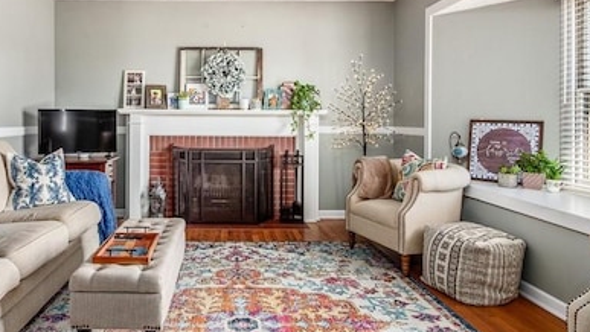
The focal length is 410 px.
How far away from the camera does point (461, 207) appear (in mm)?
3663

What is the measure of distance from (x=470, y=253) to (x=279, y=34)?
3031 millimetres

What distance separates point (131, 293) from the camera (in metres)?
1.82

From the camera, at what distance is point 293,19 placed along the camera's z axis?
473 centimetres

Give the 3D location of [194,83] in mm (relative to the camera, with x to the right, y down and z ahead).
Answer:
(-1188, -972, 4596)

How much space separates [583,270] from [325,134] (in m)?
2.72

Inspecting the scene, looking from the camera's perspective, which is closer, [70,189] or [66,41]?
[70,189]

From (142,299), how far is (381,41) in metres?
4.09

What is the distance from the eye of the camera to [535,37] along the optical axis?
352cm

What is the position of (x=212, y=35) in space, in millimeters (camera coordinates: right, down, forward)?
(-971, -1520, 4574)

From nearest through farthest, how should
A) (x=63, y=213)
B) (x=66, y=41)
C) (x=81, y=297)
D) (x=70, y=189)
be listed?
(x=81, y=297) → (x=63, y=213) → (x=70, y=189) → (x=66, y=41)

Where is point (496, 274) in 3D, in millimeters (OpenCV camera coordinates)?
(1218, 665, 2931)

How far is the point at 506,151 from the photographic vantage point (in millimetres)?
3735

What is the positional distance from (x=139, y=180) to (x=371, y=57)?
3.02 m

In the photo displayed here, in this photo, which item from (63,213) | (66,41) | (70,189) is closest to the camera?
(63,213)

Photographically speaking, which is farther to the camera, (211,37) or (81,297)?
(211,37)

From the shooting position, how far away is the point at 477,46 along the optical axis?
3814 millimetres

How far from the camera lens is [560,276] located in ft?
9.35

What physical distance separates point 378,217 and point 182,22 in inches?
118

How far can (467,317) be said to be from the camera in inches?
109

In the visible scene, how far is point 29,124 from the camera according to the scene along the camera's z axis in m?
3.79

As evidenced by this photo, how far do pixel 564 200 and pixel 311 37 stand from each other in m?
2.87

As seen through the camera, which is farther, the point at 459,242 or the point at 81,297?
the point at 459,242
